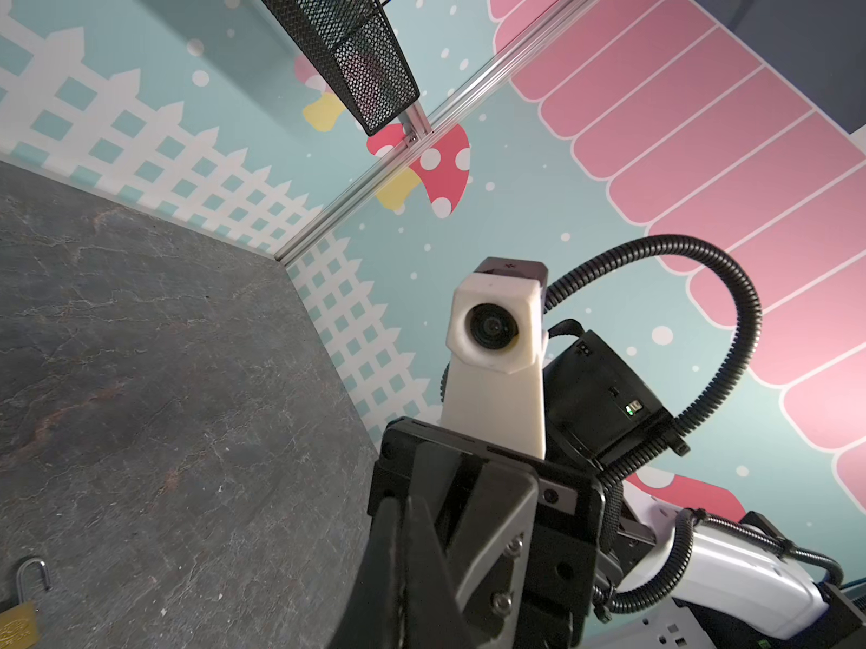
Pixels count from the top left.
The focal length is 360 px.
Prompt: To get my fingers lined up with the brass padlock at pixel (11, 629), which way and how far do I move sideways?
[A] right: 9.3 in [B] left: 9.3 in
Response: B

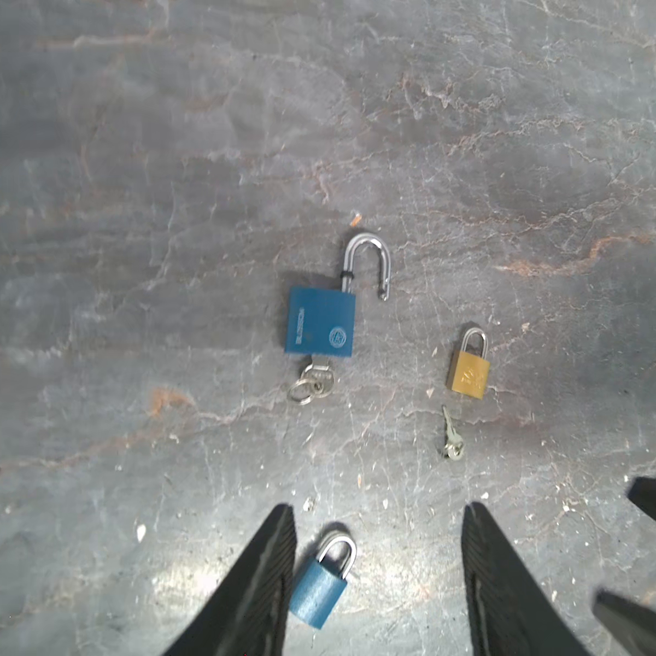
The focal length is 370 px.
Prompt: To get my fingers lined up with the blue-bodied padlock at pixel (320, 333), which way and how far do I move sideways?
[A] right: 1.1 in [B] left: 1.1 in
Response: B

